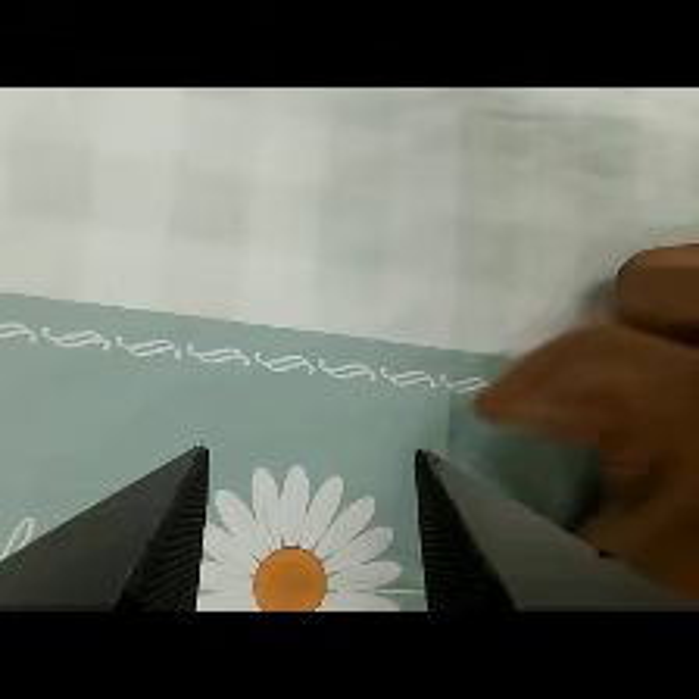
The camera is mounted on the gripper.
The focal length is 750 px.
Measured from the camera, the closer of point (488, 138) and point (213, 547) is point (213, 547).
The 3D distance between point (497, 341) and point (279, 313) comes to 12.5 centimetres.
Point (248, 444) sits 38.1 centimetres from the camera.
The estimated depth of point (497, 341) from the camera is 42.0 centimetres.
The estimated depth of point (279, 313) from the camera is 39.1 centimetres.
